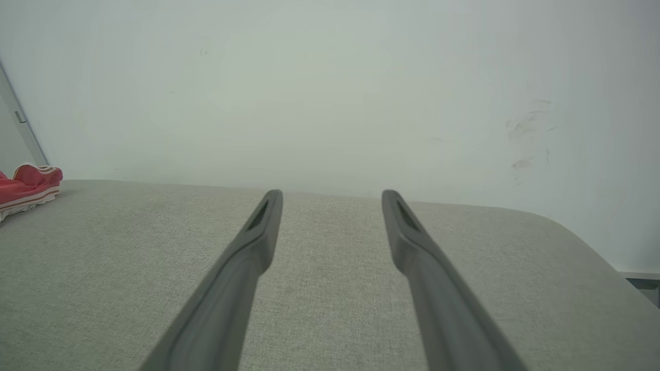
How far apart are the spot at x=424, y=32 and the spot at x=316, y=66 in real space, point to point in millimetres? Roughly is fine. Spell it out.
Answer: Two hundred twenty-eight millimetres.
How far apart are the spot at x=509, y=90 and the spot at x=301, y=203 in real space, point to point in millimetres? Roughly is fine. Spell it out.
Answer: Four hundred ninety-three millimetres.
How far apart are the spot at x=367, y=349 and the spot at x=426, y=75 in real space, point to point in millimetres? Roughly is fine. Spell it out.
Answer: Five hundred eighteen millimetres.
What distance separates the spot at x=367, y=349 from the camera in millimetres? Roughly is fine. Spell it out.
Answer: Two hundred twelve millimetres.
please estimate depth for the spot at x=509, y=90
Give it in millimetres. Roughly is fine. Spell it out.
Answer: Five hundred seventeen millimetres.
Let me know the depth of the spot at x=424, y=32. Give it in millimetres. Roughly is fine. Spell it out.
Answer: Four hundred ninety-six millimetres.
